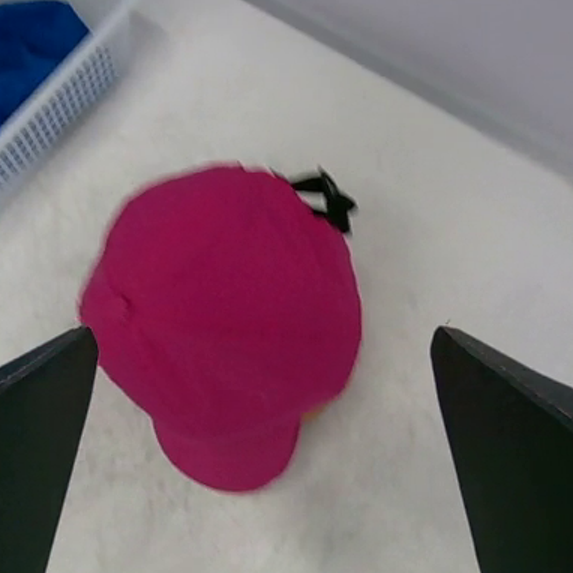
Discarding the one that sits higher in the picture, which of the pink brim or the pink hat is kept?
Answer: the pink brim
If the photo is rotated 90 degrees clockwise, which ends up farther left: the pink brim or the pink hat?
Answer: the pink brim
